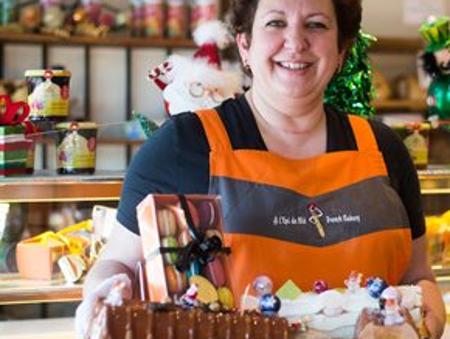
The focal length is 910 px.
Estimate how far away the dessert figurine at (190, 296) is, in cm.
148.4
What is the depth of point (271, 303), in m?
1.535
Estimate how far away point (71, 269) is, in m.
2.283
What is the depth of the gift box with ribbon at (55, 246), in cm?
229.3
